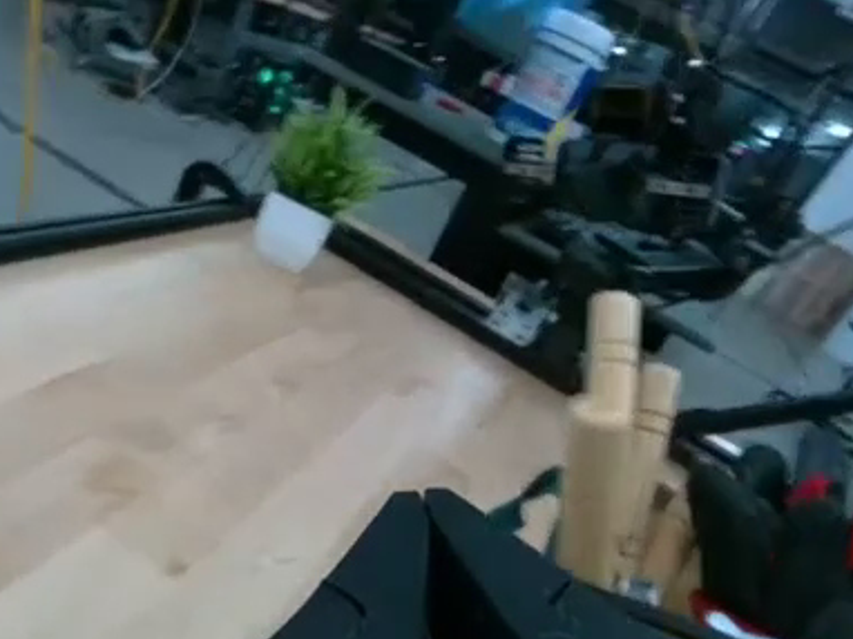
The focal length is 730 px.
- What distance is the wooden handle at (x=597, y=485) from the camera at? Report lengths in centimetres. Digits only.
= 20.3
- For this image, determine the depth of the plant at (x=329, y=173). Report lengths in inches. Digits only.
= 26.3
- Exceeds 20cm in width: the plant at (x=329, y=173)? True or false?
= False.
